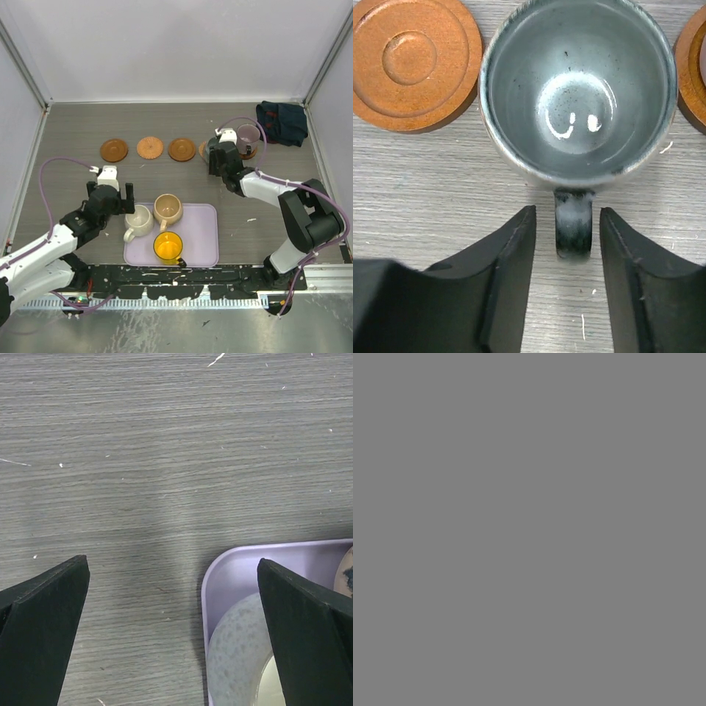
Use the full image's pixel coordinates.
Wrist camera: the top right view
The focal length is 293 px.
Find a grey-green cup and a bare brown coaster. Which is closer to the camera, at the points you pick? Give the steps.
Grey-green cup: at (577, 85), depth ~ 14.5 cm
Bare brown coaster: at (408, 59), depth ~ 21.2 cm
Comparison: 14.5 < 21.2
Closer to the camera: grey-green cup
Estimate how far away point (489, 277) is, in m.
0.07
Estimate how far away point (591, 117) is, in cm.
14.6
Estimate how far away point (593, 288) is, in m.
0.20
